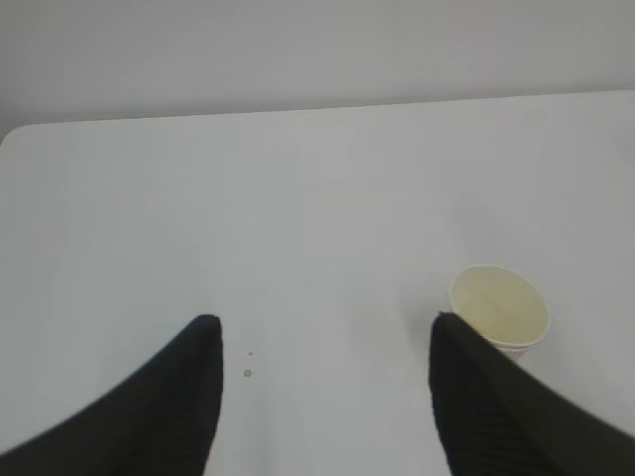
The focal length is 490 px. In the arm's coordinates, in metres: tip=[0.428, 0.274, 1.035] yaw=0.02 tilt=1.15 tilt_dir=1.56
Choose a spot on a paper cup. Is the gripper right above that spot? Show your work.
Paper cup: pixel (492, 297)
Spot straight below the gripper: below the picture
Error right in the picture ≈ 0.153 m
Error up in the picture ≈ 0.177 m
Picture right, in the arm's axes = (cos(yaw), sin(yaw)) = (cos(0.02), sin(0.02)) = (1.000, 0.020)
Picture up, in the arm's axes = (-sin(yaw), cos(yaw)) = (-0.020, 1.000)
Move = error right * picture right + error up * picture up = 0.153 * (1.000, 0.020) + 0.177 * (-0.020, 1.000) = (0.149, 0.180) m
Target = tip + move = (0.428, 0.274) + (0.149, 0.180) = (0.577, 0.454) m
Length of the move = sqrt(0.149^2 + 0.180^2) = 0.234 m
Lined up (within 0.02 m)? 0.234 >= 0.02, so no
